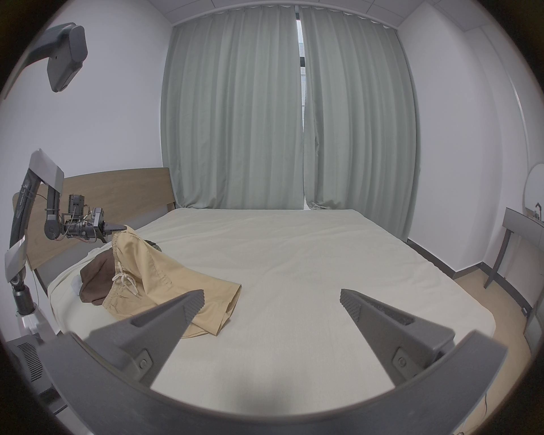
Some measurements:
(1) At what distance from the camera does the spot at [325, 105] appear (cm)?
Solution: Relative to the camera, the spot at [325, 105] sits at a depth of 108.4 centimeters.
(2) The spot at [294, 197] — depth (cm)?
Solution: From the lens, the spot at [294, 197] is about 144.0 centimeters away.
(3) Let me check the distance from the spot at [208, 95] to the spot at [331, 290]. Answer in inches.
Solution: Measured in 3D, the distance from the spot at [208, 95] to the spot at [331, 290] is 72.5 inches.
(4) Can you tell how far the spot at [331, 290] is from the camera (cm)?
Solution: From the viewpoint of this photo, the spot at [331, 290] is 43.0 centimeters away.
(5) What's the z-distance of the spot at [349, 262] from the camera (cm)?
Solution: The camera is separated from the spot at [349, 262] by 57.4 centimeters.
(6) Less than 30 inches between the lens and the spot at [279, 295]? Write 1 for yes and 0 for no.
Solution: 1
